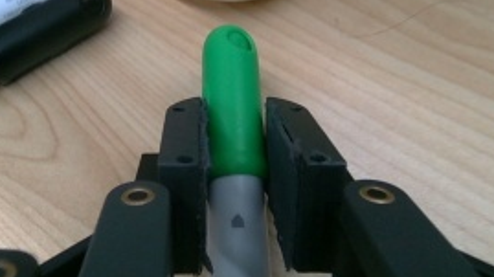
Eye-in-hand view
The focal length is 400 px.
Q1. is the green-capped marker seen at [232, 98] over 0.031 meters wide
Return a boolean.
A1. false

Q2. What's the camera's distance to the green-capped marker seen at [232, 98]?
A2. approx. 0.098 meters

